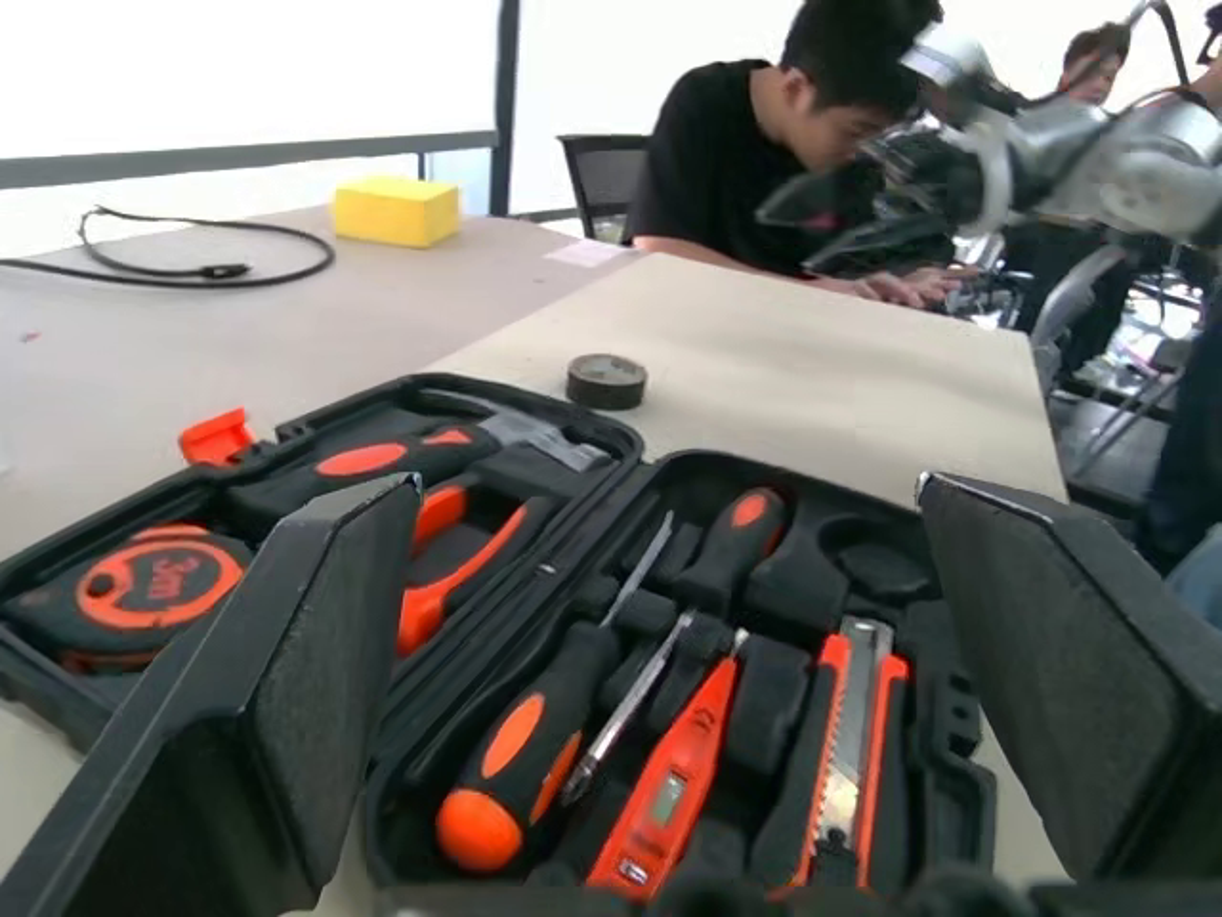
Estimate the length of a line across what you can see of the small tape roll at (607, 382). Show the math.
Real span: about 4.9 cm
Opposite edges: (568, 382), (646, 382)
Apparent span = 646 - 568 = 78 px
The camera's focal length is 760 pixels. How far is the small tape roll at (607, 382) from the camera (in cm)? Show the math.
Distance = focal length * real span / apparent span = 760 * 4.9 / 78 = 47.7 cm
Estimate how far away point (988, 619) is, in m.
0.09
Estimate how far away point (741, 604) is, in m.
0.28
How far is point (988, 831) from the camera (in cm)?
18.9
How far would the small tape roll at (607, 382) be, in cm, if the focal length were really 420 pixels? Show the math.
Distance = focal length * real span / apparent span = 420 * 4.9 / 78 = 26.4 cm
